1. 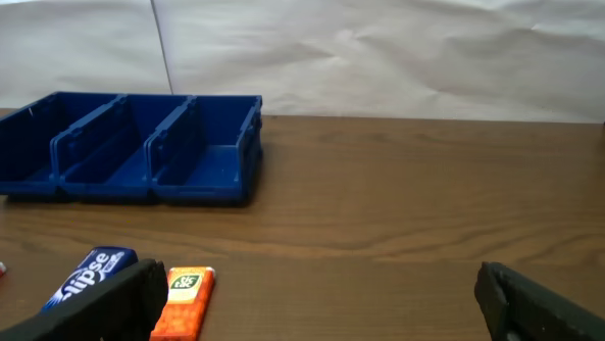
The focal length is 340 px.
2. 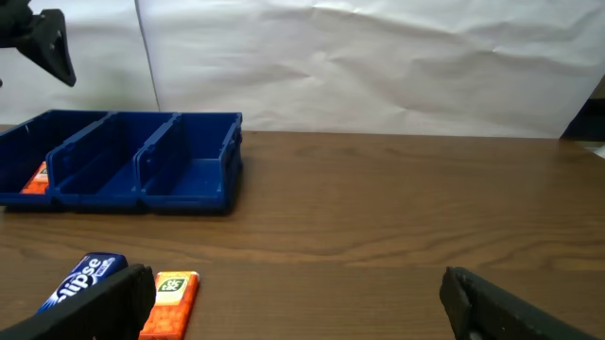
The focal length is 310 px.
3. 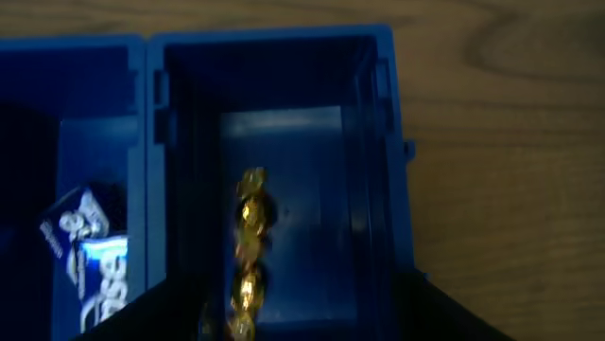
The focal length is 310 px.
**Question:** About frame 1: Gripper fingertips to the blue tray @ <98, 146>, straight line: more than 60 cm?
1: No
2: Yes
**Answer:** 1: No

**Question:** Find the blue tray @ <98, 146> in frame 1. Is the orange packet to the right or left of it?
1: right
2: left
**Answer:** 1: right

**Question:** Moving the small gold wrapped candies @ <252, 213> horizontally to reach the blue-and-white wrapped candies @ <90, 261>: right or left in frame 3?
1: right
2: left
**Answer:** 2: left

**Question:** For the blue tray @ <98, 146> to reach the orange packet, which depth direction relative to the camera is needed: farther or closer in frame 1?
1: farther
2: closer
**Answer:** 2: closer

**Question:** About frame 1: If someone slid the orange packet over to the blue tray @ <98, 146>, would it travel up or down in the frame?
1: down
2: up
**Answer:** 2: up

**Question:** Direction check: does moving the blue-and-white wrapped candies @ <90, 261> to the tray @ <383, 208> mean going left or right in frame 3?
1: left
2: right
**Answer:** 2: right

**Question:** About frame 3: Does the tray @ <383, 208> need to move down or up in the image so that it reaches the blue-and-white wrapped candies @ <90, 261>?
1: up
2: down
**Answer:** 2: down

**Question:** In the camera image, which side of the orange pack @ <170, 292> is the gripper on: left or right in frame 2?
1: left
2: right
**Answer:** 2: right

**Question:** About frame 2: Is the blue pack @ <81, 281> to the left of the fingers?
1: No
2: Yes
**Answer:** 2: Yes

